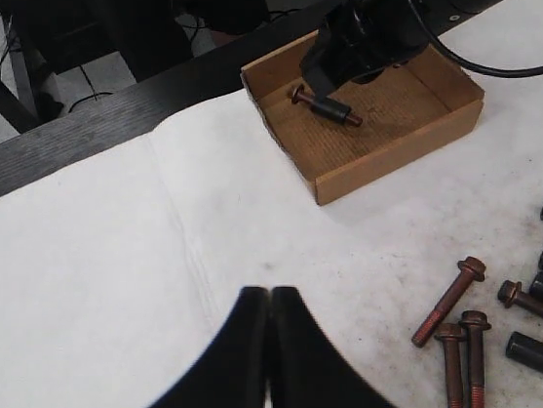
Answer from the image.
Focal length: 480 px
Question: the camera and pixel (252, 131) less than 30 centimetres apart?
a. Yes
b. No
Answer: b

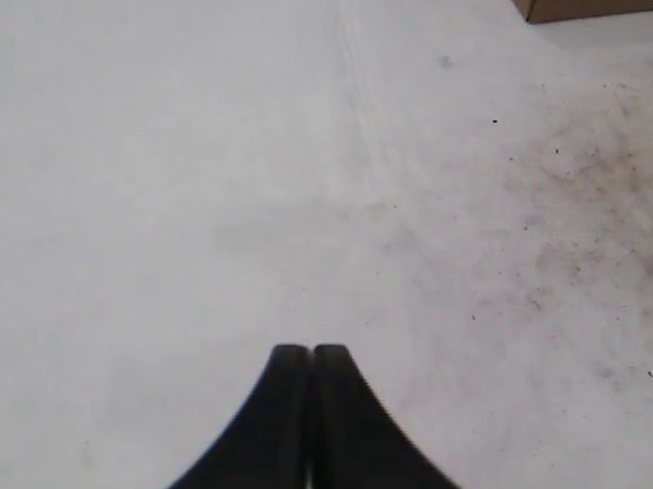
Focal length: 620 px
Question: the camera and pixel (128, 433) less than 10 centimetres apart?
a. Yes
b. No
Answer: b

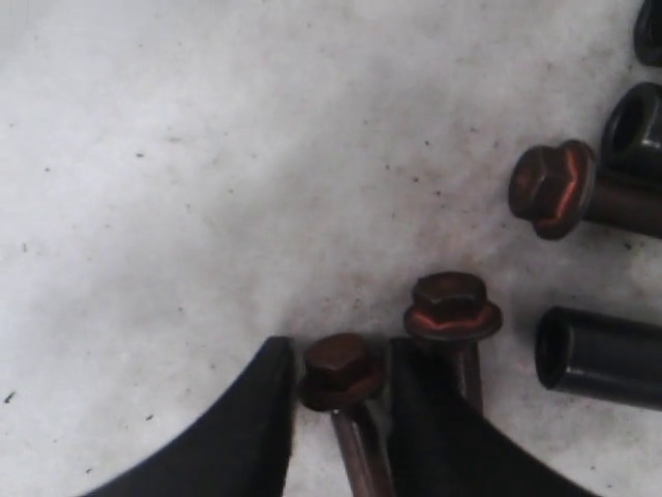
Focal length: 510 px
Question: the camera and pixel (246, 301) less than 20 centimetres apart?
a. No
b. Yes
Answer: b

